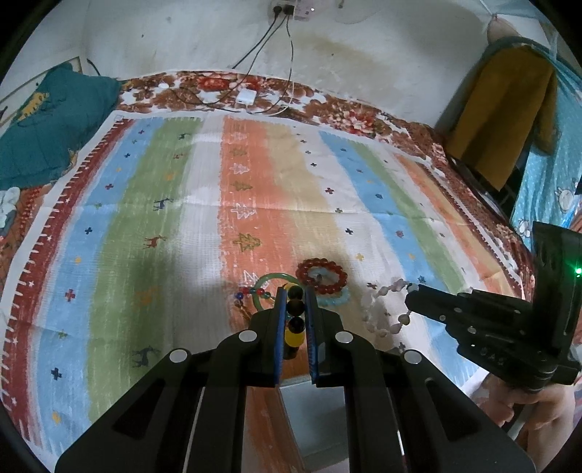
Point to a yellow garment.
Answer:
[498, 113]

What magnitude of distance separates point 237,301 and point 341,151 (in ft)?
1.869

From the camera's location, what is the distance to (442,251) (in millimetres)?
481

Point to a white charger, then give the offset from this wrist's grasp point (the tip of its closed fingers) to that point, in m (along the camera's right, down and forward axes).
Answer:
(246, 98), offset (-0.187, -0.580, 0.587)

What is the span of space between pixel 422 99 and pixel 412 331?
1.310 meters

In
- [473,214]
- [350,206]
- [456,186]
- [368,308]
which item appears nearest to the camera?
[368,308]

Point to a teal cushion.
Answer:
(47,127)

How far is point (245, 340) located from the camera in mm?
75

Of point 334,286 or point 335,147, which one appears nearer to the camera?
point 334,286

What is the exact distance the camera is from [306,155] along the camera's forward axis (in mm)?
567

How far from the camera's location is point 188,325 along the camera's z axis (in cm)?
22.5

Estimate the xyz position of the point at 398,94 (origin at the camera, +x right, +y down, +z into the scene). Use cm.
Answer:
(56.8, -80.2, 94.5)

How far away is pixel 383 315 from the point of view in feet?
1.018

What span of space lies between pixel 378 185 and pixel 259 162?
326 mm

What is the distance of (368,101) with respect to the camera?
97.6 centimetres

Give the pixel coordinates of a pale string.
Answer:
(380, 309)

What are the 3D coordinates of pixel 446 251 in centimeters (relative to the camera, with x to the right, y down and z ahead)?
(39.9, 2.9, 49.1)

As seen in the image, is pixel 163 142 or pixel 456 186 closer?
pixel 163 142

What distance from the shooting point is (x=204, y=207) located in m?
0.350

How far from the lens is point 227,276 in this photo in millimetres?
284

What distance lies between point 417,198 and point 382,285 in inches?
16.51
